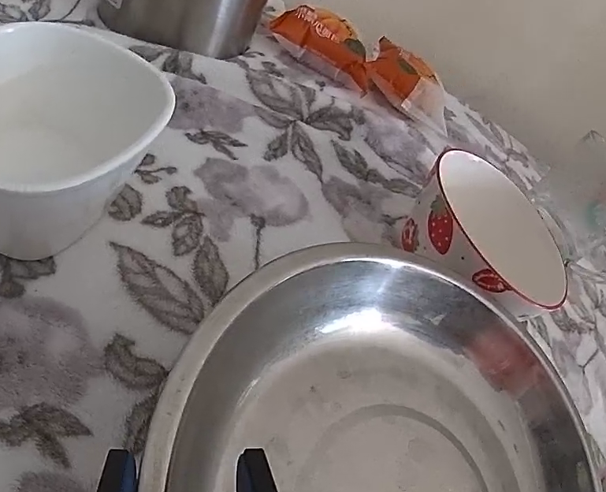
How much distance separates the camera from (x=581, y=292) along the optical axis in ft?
1.38

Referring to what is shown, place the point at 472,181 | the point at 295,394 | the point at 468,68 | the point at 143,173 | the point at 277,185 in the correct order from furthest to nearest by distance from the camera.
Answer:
the point at 468,68 > the point at 472,181 > the point at 277,185 > the point at 143,173 > the point at 295,394

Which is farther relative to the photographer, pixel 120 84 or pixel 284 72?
pixel 284 72

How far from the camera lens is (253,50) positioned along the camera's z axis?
0.39m

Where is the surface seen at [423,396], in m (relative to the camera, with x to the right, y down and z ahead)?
(0.058, 0.066, 0.211)

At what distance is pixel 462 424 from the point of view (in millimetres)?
214

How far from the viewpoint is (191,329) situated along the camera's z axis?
8.05 inches

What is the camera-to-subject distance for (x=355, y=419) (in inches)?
7.41

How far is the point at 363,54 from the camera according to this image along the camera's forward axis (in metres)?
0.40

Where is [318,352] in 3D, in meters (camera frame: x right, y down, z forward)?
(0.007, 0.042, 0.194)

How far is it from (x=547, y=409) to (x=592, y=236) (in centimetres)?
21.2

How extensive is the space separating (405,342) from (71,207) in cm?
15.4

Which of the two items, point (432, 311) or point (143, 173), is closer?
point (432, 311)

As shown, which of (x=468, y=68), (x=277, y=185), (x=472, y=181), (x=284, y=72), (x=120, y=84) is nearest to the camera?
(x=120, y=84)

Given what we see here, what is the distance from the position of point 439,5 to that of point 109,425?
541 mm

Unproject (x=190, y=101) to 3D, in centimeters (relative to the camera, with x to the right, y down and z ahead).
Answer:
(-6.6, -9.3, 29.2)

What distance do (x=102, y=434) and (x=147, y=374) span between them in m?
0.03

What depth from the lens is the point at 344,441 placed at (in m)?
0.18

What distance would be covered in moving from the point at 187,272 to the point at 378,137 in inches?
8.07

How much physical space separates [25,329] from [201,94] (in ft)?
0.62

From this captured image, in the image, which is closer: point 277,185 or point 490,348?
point 490,348

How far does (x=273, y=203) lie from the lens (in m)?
0.28

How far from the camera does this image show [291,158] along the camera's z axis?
12.22 inches
